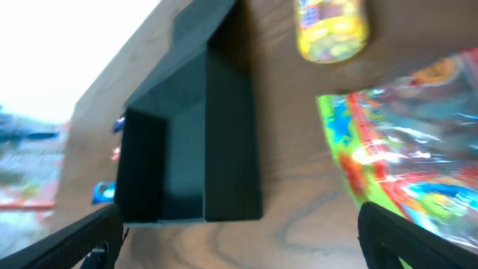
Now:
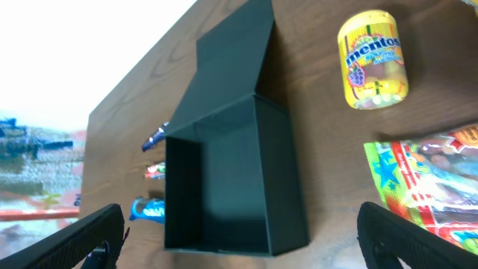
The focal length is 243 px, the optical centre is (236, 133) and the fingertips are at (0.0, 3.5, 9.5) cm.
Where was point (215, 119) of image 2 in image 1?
[171, 86]
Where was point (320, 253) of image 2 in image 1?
[273, 228]
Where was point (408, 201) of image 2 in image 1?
[362, 157]
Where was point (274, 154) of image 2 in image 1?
[224, 115]
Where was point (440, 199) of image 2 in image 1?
[395, 149]
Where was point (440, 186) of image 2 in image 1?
[395, 134]
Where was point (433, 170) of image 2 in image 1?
[389, 117]
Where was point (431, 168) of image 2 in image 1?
[386, 114]
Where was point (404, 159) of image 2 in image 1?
[358, 108]
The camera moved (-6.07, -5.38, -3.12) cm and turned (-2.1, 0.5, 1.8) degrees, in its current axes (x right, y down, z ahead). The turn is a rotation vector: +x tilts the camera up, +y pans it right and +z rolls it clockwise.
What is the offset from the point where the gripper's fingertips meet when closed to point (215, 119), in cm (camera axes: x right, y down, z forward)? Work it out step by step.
In image 1: (171, 86)
Lens distortion: small
Without the rotation = (171, 86) rotated by (2.1, -0.5, -1.8) degrees = (167, 79)
Parallax in x = 167 − 215 = -48 px
Pixels from centre = 167 − 236 = -69 px
Depth = (focal length × move right − pixels from centre × move ahead) / parallax = (243 × (-6.07) − (-69) × (-3.12)) / (-48) = (-1475.01 − 215.28) / (-48) = -1690.29 / (-48) = 35.2 cm
Right of the camera = (x − centre x) × depth / focal length = (215 − 236) × 35.2 / 243 = -3.0 cm
Down from the camera = (y − centre y) × depth / focal length = (119 − 133) × 35.2 / 243 = -2.0 cm
Offset = (right, down, depth) − fingertips = (-3.0, -2.0, 35.2) − (0.0, 3.5, 9.5) = (-3.0, -5.5, 25.7) cm
Between the fingers? no
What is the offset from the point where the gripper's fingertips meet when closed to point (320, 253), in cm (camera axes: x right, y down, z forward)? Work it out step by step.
In image 1: (273, 228)
Lens distortion: small
Without the rotation = (273, 228) rotated by (2.1, -0.5, -1.8) degrees = (273, 217)
Parallax in x = 273 − 320 = -47 px
Pixels from centre = 273 − 236 = 37 px
Depth = (focal length × move right − pixels from centre × move ahead) / parallax = (243 × (-6.07) − 37 × (-3.12)) / (-47) = (-1475.01 − (-115.44)) / (-47) = -1359.57 / (-47) = 28.9 cm
Right of the camera ≈ 10.1 cm
Down from the camera ≈ 14.4 cm
Offset = (right, down, depth) − fingertips = (10.1, 14.4, 28.9) − (0.0, 3.5, 9.5) = (10.1, 10.9, 19.4) cm
Between the fingers? no
